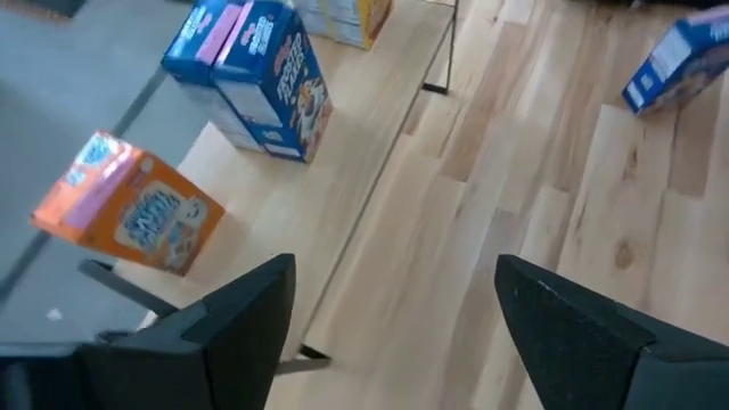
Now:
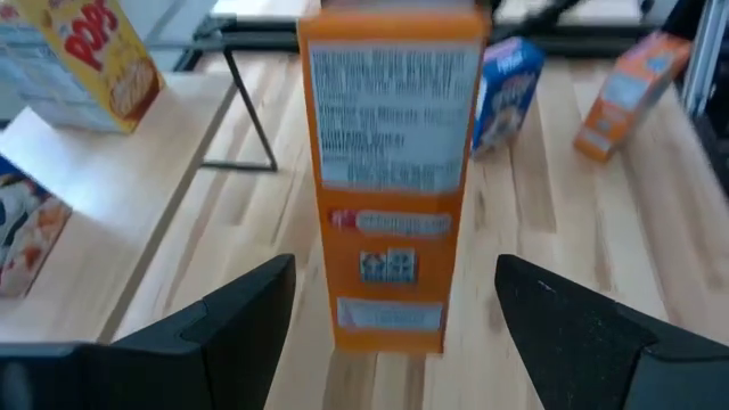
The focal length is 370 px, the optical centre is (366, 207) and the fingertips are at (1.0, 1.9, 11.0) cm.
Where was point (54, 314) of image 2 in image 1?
[331, 181]
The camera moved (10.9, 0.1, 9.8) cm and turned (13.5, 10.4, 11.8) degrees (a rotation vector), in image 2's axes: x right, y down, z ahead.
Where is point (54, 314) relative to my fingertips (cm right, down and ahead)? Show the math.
In image 1: (331, 181)
Lens distortion: small
Corrected for the turn = (331, 181) rotated by (-13.5, -10.4, -11.8) degrees = (265, 284)
Shift in x = 265 - 54 = 211 px
Pixels from centre = 265 - 366 = -101 px
Depth = (focal length · move right - pixels from centre · move ahead) / shift = (370 · 10.9 - (-101) · 9.8) / 211 = (4033 - (-989.8)) / 211 = 5022.8 / 211 = 23.8 cm
Right of the camera ≈ -20.4 cm
Down from the camera ≈ 7.0 cm
From the fingertips = (right, down, depth) - fingertips = (-20.4, 7.0, 23.8) - (1.0, 1.9, 11.0) = (-21.4, 5.1, 12.8) cm
If I closed now, would that point be between the fingertips? no
